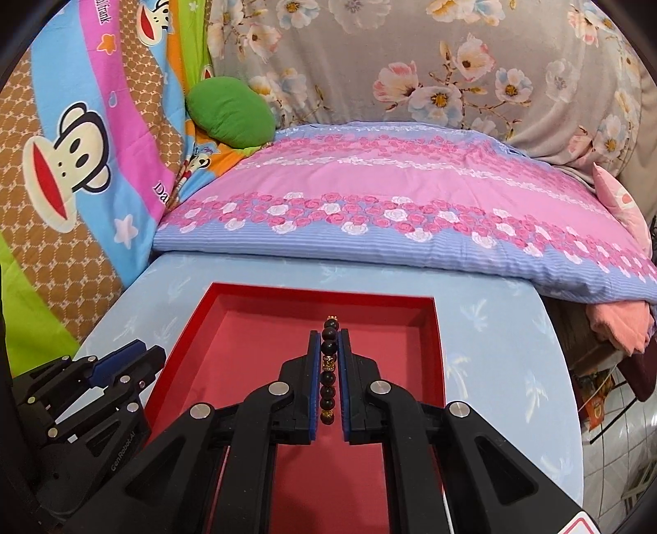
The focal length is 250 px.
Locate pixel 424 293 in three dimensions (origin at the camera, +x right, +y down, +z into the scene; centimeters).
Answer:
(11.6, 2.1, 29.7)

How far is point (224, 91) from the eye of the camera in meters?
0.609

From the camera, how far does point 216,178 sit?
0.582 meters

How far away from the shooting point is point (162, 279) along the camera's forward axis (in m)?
0.365

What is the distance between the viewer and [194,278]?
359mm

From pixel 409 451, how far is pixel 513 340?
0.868 feet

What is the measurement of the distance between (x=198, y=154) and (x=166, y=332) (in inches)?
21.55

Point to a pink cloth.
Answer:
(616, 324)

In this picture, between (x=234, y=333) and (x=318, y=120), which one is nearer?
(x=234, y=333)

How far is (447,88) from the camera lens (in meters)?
0.677

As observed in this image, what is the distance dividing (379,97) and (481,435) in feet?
3.423

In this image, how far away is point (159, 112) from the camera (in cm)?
39.9

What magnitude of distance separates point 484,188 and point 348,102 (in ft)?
2.182

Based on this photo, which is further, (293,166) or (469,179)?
(293,166)

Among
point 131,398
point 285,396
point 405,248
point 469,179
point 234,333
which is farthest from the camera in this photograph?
point 469,179

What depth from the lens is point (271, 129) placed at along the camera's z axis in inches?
30.85

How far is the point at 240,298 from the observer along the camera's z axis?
0.275m

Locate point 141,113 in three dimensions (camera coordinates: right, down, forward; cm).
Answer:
(-41.3, -35.9, 35.5)
